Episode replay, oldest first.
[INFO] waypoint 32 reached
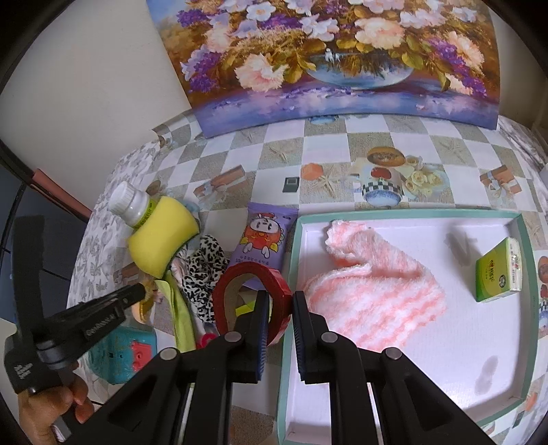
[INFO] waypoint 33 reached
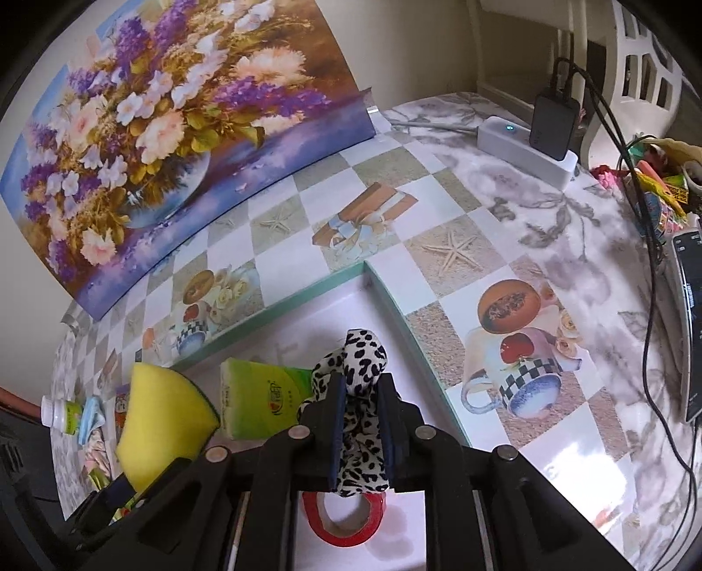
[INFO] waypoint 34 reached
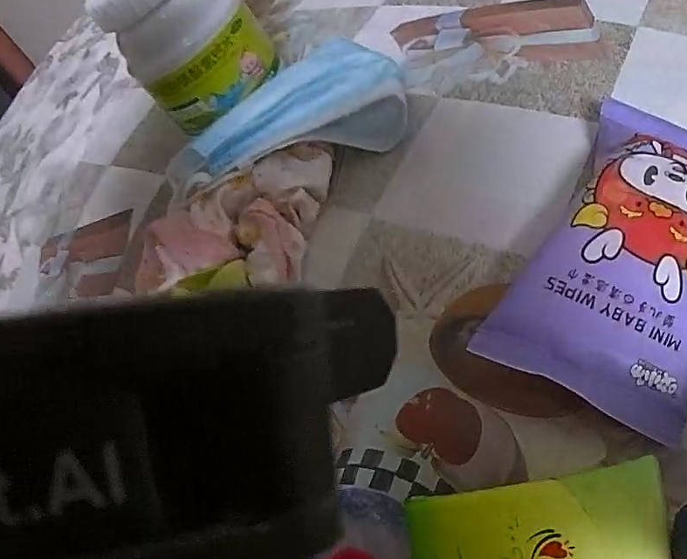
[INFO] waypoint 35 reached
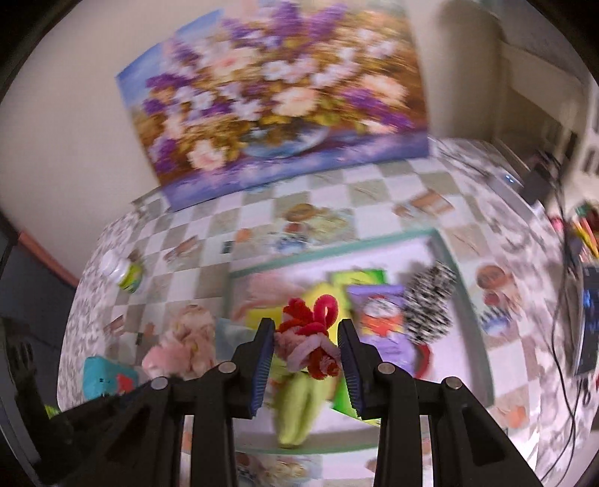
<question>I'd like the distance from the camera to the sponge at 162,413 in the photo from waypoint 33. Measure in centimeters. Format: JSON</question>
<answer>{"estimate_cm": 12.1}</answer>
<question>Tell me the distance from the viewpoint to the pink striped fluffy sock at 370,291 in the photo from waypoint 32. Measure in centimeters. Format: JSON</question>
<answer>{"estimate_cm": 15.1}</answer>
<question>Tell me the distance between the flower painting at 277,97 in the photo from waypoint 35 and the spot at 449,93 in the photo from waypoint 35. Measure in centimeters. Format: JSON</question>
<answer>{"estimate_cm": 37.9}</answer>
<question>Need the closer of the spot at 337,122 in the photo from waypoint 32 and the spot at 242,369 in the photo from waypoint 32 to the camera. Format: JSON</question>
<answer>{"estimate": "spot at 242,369 in the photo from waypoint 32"}</answer>
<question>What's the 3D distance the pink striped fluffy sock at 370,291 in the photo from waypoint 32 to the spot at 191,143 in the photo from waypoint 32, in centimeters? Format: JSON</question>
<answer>{"estimate_cm": 44.4}</answer>
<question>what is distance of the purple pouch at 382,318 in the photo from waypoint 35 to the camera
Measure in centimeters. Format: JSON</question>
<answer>{"estimate_cm": 21.5}</answer>
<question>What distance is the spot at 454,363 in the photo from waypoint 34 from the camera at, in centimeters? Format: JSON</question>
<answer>{"estimate_cm": 15.8}</answer>
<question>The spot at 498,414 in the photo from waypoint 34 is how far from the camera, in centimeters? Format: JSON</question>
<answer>{"estimate_cm": 14.6}</answer>
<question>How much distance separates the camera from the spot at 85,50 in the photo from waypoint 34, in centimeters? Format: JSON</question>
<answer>{"estimate_cm": 46.4}</answer>
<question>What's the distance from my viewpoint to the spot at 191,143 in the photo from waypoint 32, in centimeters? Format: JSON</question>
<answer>{"estimate_cm": 40.2}</answer>
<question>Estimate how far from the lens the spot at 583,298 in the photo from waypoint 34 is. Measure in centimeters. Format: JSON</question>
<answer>{"estimate_cm": 13.2}</answer>
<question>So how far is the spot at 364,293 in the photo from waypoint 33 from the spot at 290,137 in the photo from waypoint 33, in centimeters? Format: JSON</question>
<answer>{"estimate_cm": 22.5}</answer>
